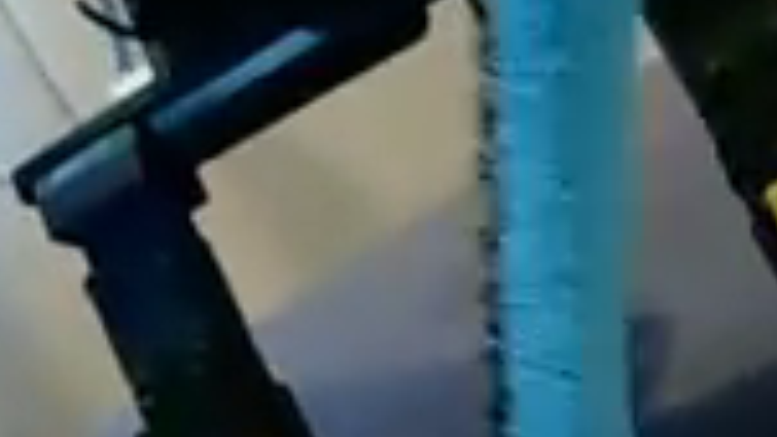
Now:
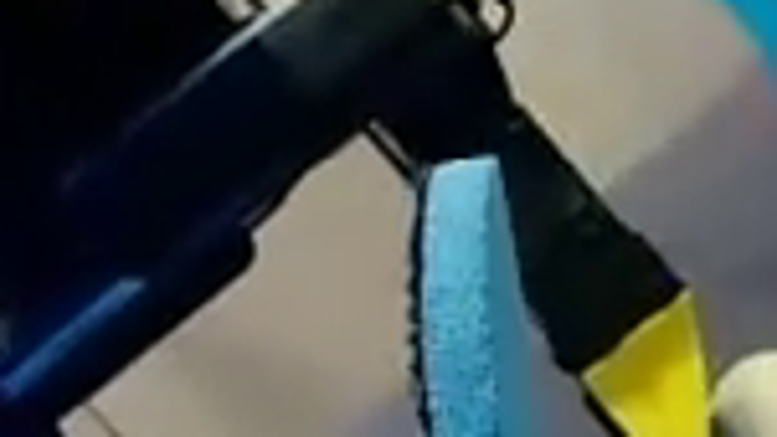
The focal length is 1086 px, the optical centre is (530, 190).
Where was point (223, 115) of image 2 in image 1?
out of view
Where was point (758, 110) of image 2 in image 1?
out of view
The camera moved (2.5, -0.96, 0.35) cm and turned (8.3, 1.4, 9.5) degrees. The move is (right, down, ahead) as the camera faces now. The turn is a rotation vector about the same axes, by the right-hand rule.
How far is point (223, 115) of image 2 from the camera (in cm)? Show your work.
Same point in image 1: out of view, so can't triangulate
Depth by eye ~ 16.8 cm
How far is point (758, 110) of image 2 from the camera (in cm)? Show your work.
Same point in image 1: out of view, so can't triangulate
Depth by eye ~ 72.4 cm
